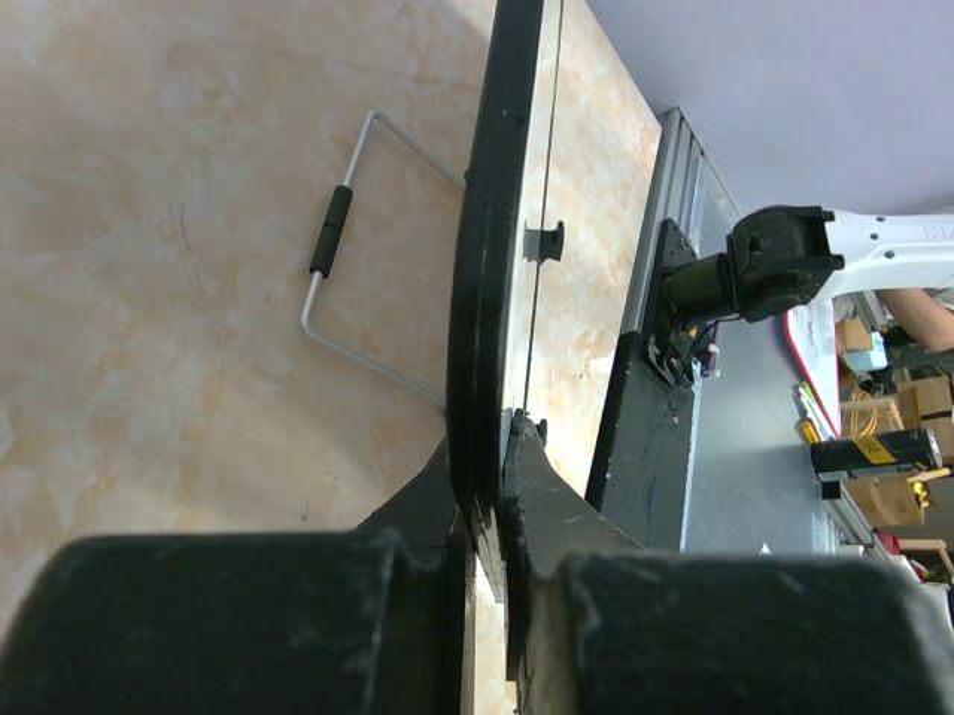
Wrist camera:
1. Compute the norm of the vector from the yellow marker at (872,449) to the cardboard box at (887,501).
I'd say 80.4 in.
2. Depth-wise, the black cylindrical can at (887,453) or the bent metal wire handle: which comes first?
It looks like the bent metal wire handle is nearer.
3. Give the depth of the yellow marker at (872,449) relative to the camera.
The camera is 29.6 in from the yellow marker at (872,449).
